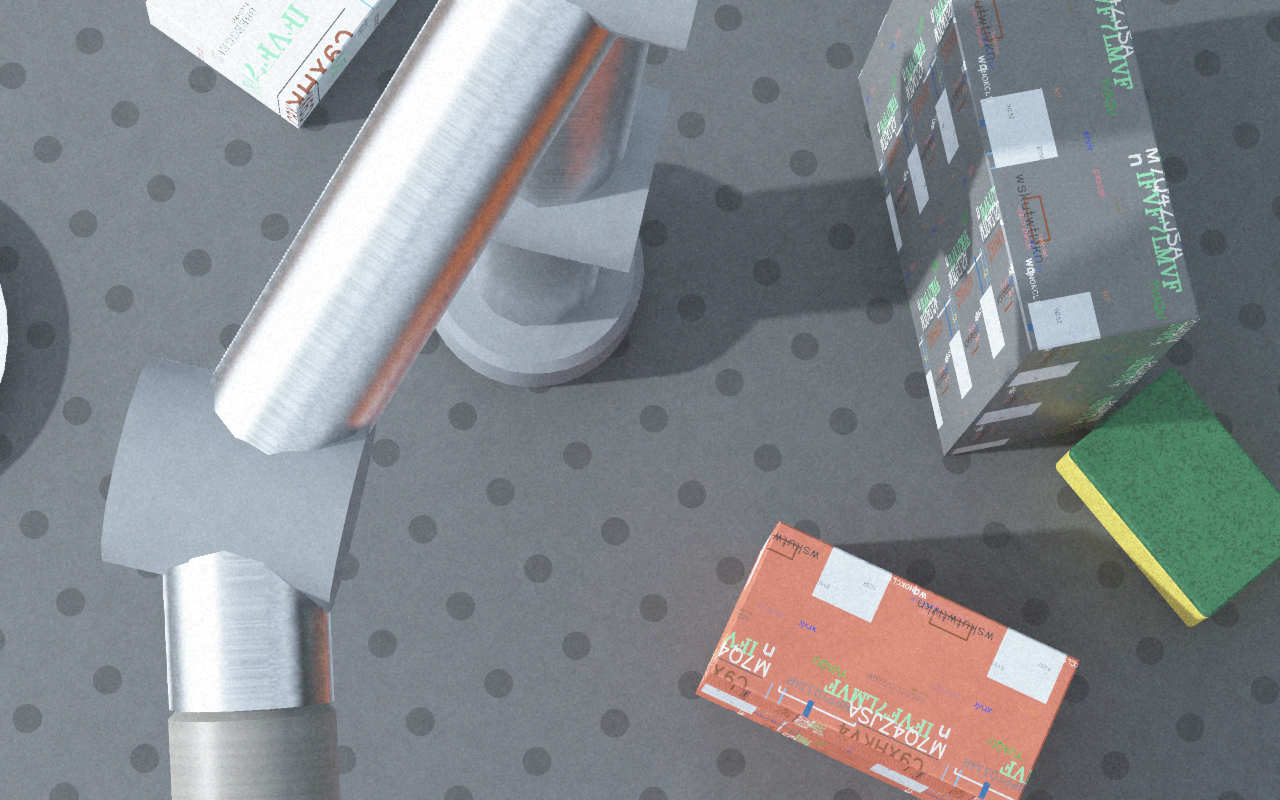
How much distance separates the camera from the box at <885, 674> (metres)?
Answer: 1.35
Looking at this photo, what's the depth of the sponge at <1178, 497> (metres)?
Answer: 1.41
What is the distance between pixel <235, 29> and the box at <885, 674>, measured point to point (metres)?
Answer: 0.37
